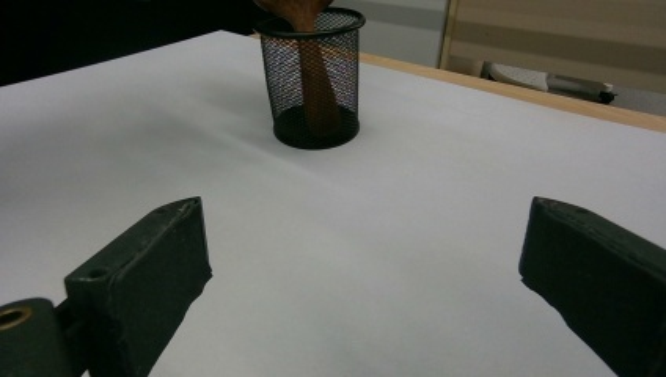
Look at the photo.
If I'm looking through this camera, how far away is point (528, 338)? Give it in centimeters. 16.4 centimeters or so.
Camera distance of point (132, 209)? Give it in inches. The depth is 9.6 inches.
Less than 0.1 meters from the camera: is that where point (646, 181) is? No.
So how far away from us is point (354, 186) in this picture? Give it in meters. I'd say 0.261 meters.
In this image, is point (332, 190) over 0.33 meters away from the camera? No.
